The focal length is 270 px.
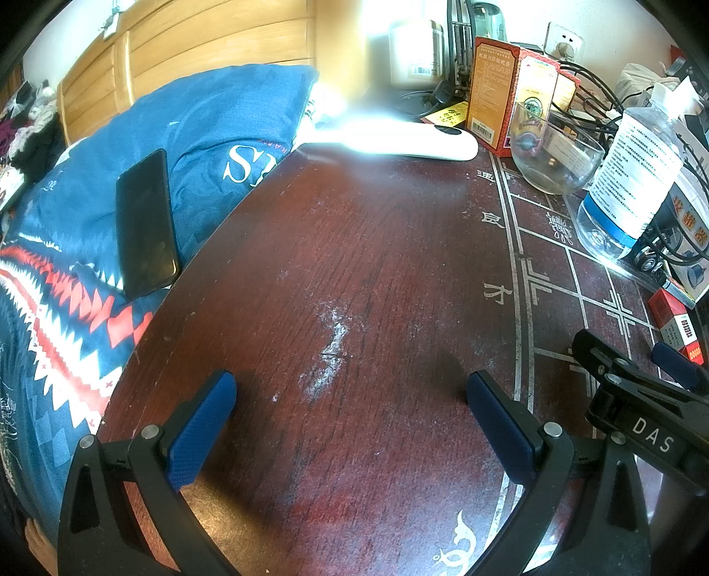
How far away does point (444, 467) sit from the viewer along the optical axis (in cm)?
8.6

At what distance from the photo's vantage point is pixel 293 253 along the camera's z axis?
14.7 centimetres

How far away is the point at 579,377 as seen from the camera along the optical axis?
10.3 cm

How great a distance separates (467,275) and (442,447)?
9.0 cm

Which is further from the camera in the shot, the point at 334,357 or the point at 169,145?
the point at 169,145

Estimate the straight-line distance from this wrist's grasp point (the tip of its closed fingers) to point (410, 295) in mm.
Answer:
45

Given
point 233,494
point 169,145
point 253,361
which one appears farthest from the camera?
point 169,145

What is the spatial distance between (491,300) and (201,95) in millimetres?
388

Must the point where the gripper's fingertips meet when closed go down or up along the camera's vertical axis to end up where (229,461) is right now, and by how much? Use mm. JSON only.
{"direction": "down", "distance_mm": 32}

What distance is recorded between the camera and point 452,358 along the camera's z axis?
113 mm

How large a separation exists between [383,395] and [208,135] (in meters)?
0.316

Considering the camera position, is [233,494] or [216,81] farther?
[216,81]

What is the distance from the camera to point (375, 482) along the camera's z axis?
0.083 metres

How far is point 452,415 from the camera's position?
9.8 centimetres

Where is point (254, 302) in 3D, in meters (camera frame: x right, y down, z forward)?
(-0.049, 0.003, 0.129)

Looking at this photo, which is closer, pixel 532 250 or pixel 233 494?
pixel 233 494

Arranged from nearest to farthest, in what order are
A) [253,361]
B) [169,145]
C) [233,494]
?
[233,494] < [253,361] < [169,145]

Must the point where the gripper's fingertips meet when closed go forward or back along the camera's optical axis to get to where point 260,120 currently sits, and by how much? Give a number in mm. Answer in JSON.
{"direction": "forward", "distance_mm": 123}

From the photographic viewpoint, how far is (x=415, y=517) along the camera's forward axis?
7.4cm

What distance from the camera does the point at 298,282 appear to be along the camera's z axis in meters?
0.136

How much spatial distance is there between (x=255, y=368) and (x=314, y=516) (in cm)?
6.7

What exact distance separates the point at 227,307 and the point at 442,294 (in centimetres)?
10.9

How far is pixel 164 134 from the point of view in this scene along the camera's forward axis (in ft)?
0.758

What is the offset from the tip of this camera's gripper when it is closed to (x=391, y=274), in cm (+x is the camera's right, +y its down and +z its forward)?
(2.0, -4.6, 0.9)

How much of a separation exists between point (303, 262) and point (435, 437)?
107 millimetres

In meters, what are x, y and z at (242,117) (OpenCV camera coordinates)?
(-0.128, -0.207, 0.247)

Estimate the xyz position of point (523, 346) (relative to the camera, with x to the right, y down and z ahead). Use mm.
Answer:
(86, 26, 115)
